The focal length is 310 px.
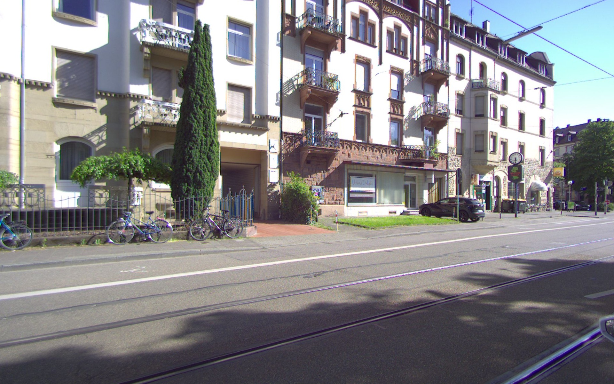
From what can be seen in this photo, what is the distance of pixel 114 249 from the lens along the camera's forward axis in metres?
8.25

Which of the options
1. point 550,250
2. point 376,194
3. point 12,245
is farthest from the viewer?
point 376,194

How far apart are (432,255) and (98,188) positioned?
14.1 metres

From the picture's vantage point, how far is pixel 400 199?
24601 millimetres

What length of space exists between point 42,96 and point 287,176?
11.8 m

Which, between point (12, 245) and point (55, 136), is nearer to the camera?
point (12, 245)

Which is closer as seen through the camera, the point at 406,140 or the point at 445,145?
the point at 406,140

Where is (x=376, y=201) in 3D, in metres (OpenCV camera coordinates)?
(4.91, 0.50, 23.08)

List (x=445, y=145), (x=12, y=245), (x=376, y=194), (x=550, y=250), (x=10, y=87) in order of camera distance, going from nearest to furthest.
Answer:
(x=12, y=245)
(x=550, y=250)
(x=10, y=87)
(x=376, y=194)
(x=445, y=145)

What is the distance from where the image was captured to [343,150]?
21.5 metres

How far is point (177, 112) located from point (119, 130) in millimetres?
5354

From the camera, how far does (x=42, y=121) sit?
1308 cm

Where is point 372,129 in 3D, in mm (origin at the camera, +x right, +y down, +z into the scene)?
(4636, -4553, 23011)

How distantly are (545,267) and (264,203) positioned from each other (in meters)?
13.7

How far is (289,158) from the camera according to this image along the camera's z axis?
759 inches

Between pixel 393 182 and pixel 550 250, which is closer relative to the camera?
pixel 550 250

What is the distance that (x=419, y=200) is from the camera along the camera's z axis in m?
26.1

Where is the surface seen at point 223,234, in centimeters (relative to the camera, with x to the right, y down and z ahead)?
(-301, 133, 1098)

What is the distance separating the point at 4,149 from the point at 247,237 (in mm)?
10225

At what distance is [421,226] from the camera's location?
15.8m

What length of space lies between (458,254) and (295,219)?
9.83m

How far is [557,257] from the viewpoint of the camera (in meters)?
7.88

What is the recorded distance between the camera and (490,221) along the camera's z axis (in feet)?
63.8
